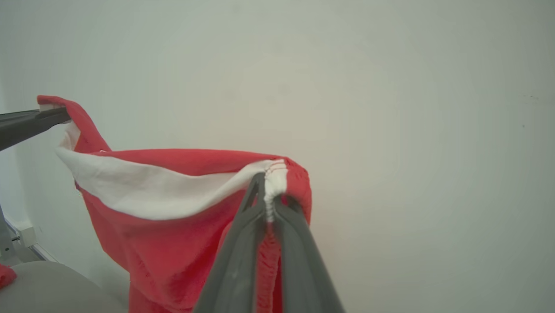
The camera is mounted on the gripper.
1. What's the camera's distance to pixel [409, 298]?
Maybe 9.5in.
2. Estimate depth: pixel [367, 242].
10.2in, roughly.
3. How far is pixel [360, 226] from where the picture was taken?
10.3in.
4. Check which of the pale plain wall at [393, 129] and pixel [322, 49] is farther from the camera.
That's pixel [322, 49].
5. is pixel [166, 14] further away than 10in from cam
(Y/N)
Y
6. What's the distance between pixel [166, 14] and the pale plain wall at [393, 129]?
roughly 16.8in
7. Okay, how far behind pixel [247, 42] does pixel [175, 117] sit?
By about 3.1in.
